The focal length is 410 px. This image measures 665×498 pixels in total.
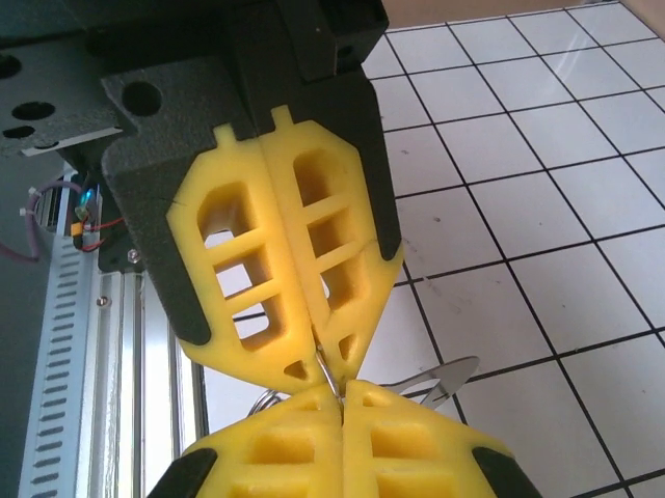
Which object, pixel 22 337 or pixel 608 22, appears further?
pixel 608 22

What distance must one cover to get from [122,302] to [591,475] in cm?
41.4

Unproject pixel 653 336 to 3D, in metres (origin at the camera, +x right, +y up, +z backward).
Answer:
(0.289, -0.075, -0.366)

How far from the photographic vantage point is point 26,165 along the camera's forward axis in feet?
1.501

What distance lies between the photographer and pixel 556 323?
372 millimetres

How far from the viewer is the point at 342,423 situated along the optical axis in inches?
2.79

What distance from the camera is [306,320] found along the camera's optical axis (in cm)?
8.6

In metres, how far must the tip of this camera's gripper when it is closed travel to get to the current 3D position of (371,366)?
0.265

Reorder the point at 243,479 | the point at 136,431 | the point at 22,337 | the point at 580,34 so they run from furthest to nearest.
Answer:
the point at 580,34, the point at 22,337, the point at 136,431, the point at 243,479

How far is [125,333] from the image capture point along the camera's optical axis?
0.360m

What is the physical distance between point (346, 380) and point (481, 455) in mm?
38

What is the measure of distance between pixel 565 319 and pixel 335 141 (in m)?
0.373

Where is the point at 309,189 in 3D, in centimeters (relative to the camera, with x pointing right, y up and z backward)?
(-0.5, 1.4, -9.0)

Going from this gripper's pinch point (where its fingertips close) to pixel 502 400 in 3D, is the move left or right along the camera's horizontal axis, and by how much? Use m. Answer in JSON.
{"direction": "right", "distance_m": 0.138}

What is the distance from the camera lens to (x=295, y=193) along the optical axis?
79mm

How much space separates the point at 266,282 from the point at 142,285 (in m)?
0.348

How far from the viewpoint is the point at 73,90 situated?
7.4 centimetres

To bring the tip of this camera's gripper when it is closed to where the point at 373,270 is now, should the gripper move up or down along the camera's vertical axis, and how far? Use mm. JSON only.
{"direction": "up", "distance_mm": 31}

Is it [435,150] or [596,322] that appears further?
[435,150]

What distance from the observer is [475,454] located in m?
0.061

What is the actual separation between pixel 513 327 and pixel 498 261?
68mm

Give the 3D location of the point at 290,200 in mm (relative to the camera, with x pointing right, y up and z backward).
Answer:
(-8, 10, -79)

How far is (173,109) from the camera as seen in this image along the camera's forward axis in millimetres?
68

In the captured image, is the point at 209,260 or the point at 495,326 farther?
the point at 495,326

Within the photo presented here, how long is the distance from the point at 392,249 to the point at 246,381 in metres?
0.041

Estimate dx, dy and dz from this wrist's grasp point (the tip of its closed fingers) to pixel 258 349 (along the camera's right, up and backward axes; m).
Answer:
(-0.017, 0.015, 0.009)

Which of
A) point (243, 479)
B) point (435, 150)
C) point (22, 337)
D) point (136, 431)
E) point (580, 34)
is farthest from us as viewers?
point (580, 34)
